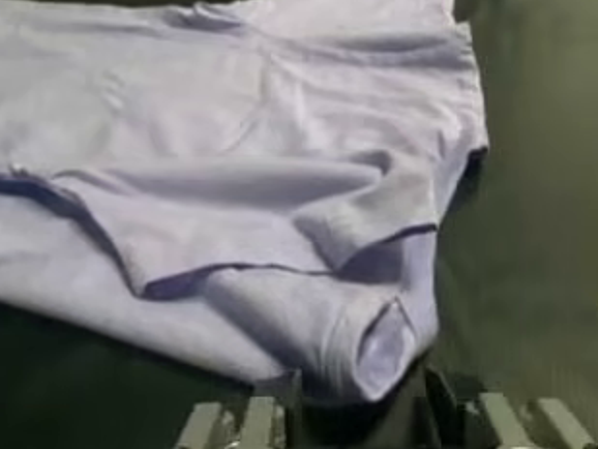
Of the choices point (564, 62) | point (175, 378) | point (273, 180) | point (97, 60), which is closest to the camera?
point (175, 378)

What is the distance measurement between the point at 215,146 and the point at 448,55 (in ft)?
0.543

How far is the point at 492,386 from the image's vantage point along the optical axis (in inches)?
9.35

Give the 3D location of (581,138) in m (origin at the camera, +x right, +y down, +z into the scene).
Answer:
(0.160, -0.049, 0.351)

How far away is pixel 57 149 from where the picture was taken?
390 mm

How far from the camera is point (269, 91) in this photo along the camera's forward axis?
418mm

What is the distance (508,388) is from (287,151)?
18.4 centimetres

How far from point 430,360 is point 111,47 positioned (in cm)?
36.5

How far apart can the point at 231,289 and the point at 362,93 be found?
0.188m

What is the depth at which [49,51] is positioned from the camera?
0.502 metres

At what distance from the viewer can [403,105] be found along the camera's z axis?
1.277ft

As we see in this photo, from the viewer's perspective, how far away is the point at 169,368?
261mm

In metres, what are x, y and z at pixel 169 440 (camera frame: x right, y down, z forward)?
(-0.048, 0.080, 0.237)

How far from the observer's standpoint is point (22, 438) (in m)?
0.246

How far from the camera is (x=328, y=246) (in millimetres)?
283

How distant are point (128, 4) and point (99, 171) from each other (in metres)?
0.277

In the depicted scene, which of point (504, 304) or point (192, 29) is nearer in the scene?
point (504, 304)

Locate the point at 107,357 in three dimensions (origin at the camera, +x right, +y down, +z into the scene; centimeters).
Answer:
(-8.0, 5.6, 27.0)

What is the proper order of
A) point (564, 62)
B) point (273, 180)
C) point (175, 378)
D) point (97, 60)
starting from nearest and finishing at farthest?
point (175, 378) → point (273, 180) → point (564, 62) → point (97, 60)

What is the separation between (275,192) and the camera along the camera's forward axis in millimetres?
316

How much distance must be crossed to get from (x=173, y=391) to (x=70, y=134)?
215 millimetres

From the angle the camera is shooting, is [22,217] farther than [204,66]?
No

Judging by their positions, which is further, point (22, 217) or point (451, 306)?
point (22, 217)
